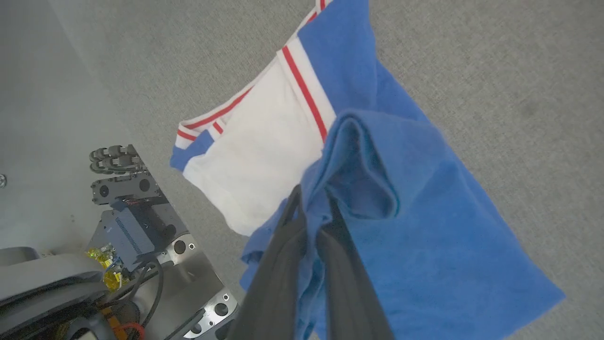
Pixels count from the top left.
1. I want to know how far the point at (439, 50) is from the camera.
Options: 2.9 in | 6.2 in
6.2 in
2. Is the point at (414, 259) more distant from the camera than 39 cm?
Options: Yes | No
No
